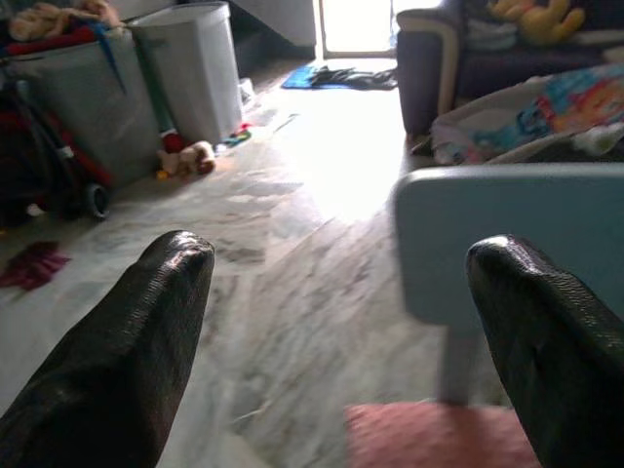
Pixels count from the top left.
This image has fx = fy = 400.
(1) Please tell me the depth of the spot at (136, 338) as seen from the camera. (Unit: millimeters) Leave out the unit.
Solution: 61
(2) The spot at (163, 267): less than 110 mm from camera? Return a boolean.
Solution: true
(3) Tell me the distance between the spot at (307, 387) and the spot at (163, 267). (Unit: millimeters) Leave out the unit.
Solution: 865
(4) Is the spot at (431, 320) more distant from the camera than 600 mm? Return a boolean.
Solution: false
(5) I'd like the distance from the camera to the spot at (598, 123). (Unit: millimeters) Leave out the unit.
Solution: 1121
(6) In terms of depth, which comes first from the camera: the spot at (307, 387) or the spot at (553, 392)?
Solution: spot at (553, 392)
